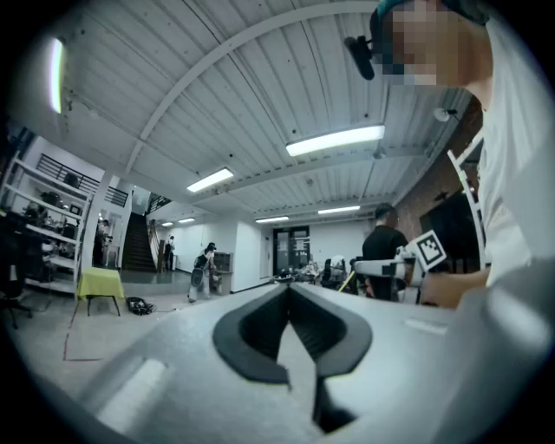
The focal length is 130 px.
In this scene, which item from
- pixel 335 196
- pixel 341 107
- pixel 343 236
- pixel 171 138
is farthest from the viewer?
pixel 343 236

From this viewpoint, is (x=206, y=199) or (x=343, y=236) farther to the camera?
(x=343, y=236)

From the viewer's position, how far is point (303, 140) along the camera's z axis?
1501 millimetres

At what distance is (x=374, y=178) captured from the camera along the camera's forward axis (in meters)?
2.868

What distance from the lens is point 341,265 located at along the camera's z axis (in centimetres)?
347.4

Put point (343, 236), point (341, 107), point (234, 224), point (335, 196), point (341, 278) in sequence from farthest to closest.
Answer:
1. point (343, 236)
2. point (234, 224)
3. point (335, 196)
4. point (341, 278)
5. point (341, 107)

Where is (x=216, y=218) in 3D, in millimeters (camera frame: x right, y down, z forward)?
(-2614, -109, 4911)

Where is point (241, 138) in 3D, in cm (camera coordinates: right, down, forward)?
(-65.7, -135.3, 188.3)

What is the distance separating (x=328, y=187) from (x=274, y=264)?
4004 mm

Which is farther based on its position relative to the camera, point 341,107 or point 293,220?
point 293,220

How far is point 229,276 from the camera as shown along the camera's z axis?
3.913 meters

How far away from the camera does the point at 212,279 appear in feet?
12.351

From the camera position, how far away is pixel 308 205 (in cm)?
450.9

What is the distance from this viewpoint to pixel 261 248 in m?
5.443

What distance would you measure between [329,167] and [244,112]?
168.0cm

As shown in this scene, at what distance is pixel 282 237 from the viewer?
19.275ft

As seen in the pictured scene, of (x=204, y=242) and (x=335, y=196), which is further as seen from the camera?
(x=204, y=242)

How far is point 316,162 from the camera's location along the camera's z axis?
235.1 cm

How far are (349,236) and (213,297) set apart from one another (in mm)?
5448

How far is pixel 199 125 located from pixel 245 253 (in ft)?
13.455

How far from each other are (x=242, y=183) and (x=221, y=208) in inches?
87.12

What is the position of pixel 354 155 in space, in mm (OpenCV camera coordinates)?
(1328, -1196, 2072)

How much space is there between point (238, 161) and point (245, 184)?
622mm
